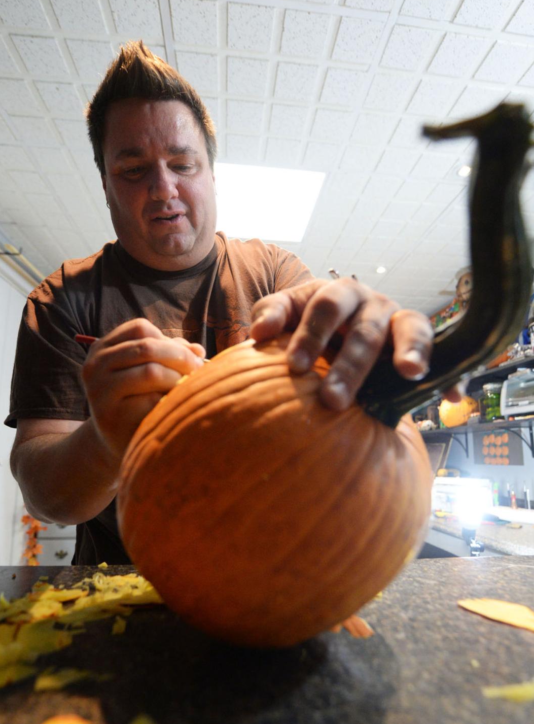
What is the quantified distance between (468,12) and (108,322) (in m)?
2.06

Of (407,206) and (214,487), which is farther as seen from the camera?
(407,206)

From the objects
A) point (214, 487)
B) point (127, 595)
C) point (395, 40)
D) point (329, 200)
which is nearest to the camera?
point (214, 487)

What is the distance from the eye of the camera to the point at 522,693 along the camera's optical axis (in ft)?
1.05

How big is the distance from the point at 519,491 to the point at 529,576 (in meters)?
3.57

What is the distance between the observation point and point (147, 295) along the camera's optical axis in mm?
1154

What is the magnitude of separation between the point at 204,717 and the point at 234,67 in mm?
2626

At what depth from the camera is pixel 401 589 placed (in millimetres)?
581

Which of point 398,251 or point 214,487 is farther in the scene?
point 398,251

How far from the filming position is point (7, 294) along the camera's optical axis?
4.40 meters

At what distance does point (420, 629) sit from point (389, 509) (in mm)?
180

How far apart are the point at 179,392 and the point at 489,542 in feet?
8.59

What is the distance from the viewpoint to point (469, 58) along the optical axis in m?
2.23

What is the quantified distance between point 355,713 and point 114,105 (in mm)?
1220

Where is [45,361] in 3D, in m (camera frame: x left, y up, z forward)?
(0.49, 0.00, 1.04)

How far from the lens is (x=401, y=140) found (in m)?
2.84

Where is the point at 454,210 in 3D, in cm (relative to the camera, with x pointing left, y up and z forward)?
(-144, 116, 358)

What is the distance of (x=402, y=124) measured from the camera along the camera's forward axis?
8.90 feet

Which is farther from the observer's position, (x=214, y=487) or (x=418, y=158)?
(x=418, y=158)

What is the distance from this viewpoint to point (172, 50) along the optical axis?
2.24 metres

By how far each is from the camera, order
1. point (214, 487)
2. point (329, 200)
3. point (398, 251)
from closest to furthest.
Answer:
1. point (214, 487)
2. point (329, 200)
3. point (398, 251)

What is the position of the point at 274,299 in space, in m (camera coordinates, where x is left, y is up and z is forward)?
(-0.01, 0.06, 0.43)

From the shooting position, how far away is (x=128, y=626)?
0.45 m
